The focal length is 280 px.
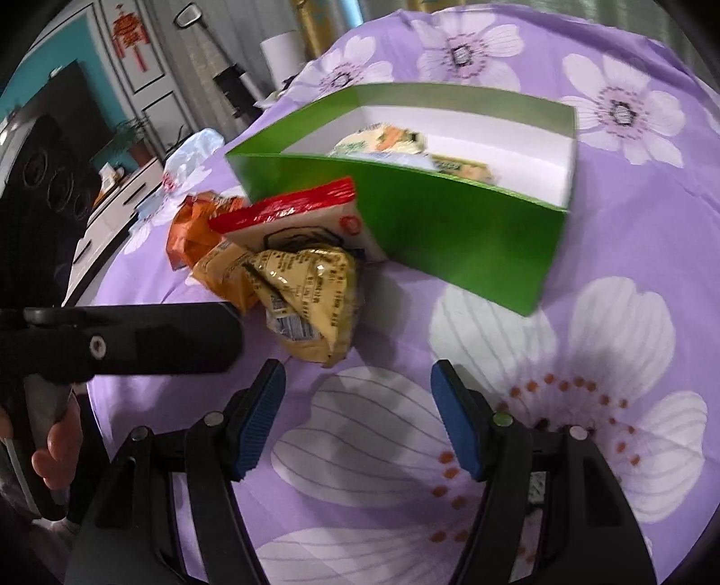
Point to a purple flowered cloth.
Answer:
(630, 216)

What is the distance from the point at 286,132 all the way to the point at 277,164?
116 mm

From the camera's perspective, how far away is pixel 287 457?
0.365 ft

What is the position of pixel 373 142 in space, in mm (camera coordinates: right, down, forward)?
(9, -116, 189)

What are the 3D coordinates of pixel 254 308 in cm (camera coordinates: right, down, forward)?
(-7.1, 1.0, 17.4)

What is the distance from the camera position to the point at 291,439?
11.7 cm

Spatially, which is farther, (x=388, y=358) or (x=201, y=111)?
(x=201, y=111)

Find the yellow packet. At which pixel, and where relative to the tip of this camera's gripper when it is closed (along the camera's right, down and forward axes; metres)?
(311, 293), offset (-0.022, -0.037, -0.016)

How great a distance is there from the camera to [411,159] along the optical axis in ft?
0.46

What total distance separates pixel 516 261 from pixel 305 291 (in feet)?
0.31

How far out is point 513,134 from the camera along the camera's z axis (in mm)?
214

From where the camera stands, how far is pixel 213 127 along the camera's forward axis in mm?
1691

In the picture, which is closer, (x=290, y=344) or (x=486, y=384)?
(x=486, y=384)

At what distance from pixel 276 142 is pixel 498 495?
310 millimetres

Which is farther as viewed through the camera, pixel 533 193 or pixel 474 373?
pixel 533 193

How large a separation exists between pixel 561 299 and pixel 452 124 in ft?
0.75

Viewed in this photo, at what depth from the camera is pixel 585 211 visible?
16.1 centimetres

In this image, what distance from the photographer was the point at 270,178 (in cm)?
19.3

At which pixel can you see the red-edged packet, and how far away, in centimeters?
[297,216], 11.1 centimeters

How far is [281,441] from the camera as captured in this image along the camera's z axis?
11.7 centimetres
